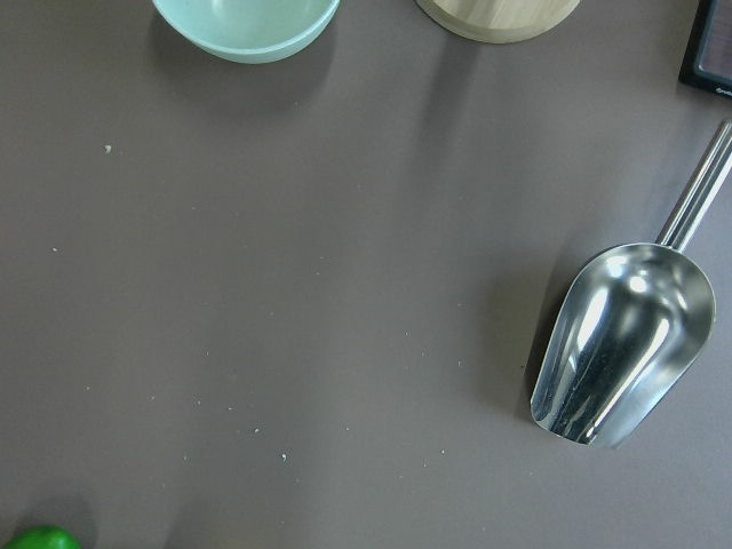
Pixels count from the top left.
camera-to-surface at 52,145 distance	38 cm
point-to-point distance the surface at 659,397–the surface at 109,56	46 cm
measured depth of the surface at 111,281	38 cm
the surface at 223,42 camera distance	37 cm
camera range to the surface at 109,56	39 cm
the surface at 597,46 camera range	39 cm
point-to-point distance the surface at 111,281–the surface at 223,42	19 cm
